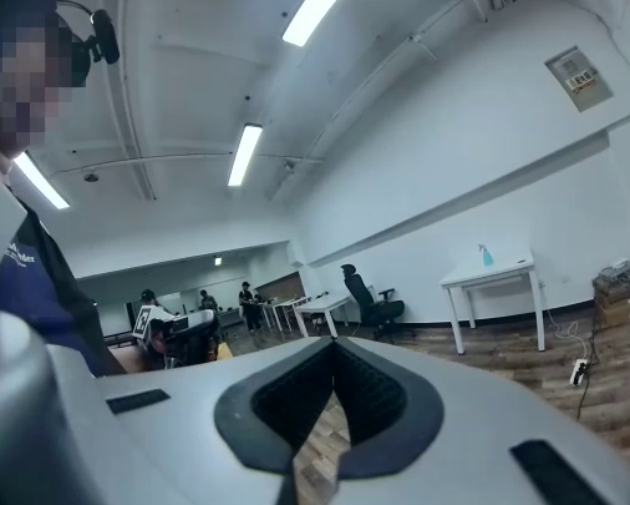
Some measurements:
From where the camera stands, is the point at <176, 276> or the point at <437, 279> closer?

The point at <437, 279> sits closer.

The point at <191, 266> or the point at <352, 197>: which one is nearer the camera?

The closer one is the point at <352, 197>.

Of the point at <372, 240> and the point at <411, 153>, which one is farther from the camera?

I think the point at <372, 240>.

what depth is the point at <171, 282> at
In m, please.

About 4.39 meters.

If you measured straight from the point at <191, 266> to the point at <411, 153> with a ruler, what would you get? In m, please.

It's about 5.56 meters.

